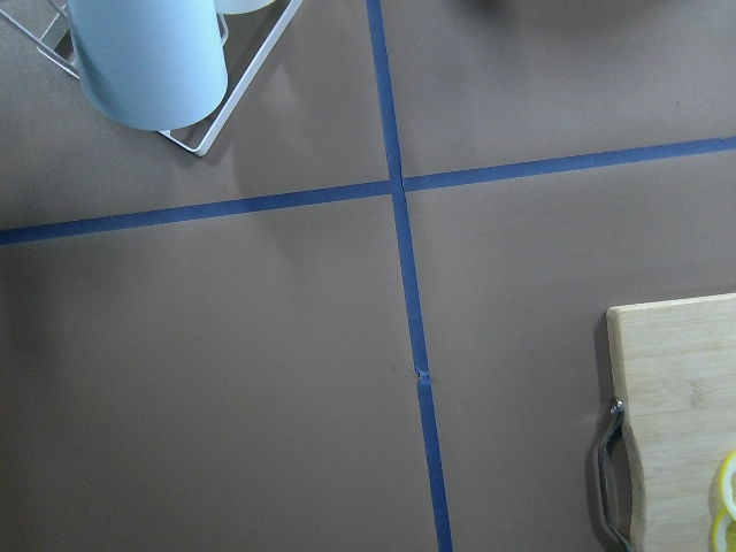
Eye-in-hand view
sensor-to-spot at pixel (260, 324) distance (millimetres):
372
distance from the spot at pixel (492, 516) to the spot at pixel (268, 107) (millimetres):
326
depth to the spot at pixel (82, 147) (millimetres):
372
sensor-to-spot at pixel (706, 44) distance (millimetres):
378
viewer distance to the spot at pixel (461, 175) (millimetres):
376
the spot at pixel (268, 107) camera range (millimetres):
374
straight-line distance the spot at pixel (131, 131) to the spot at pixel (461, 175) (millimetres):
232
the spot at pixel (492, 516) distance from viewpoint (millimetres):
373
